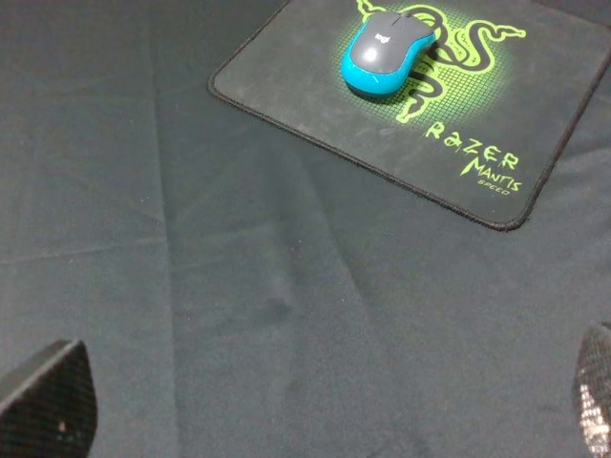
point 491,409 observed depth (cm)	33.5
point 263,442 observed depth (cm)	32.2
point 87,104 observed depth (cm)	46.3
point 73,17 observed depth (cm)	52.1
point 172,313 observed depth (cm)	36.4
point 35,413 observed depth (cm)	9.3
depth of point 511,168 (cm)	42.9
